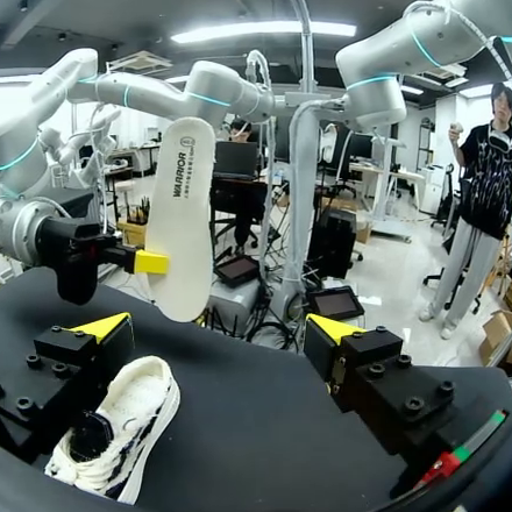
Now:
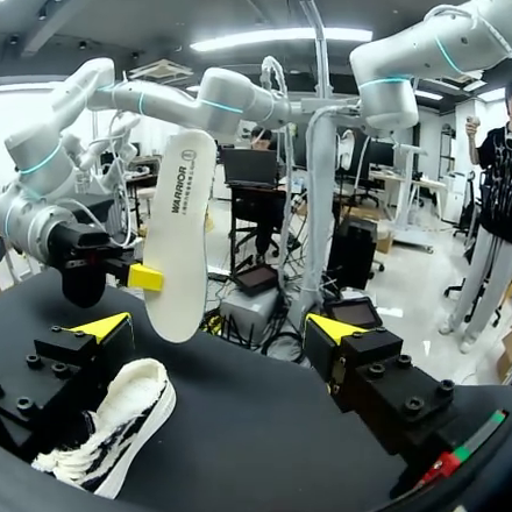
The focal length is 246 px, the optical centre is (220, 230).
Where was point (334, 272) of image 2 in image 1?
[314, 262]
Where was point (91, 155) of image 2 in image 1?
[71, 148]
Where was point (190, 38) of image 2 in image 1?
[171, 30]
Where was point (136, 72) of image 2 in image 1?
[115, 64]
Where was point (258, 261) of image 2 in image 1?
[238, 252]
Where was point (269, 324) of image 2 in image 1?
[252, 314]
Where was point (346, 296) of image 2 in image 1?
[327, 285]
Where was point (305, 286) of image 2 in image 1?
[287, 277]
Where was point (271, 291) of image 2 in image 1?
[253, 282]
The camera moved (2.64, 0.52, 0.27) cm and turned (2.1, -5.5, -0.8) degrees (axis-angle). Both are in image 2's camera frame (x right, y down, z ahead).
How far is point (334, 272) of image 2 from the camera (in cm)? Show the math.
In image 1: (314, 262)
Lens distortion: too large to triangulate
Depth ≈ 135.1 cm
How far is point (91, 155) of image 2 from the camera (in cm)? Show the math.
In image 1: (71, 148)
Lens distortion: too large to triangulate
Depth ≈ 128.0 cm
